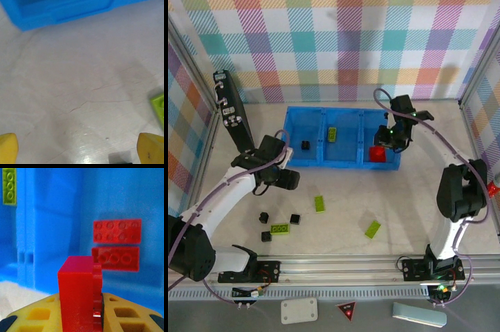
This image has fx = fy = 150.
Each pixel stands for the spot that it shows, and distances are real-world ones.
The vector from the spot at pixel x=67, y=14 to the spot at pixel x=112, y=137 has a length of 17 centimeters.
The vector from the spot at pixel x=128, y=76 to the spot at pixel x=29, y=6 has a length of 15 centimeters.
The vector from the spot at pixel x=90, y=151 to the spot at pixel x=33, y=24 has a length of 18 centimeters.
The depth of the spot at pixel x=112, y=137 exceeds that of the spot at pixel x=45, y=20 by 5 centimeters.
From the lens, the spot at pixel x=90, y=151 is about 21 centimeters away.
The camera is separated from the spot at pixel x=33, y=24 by 17 centimeters.
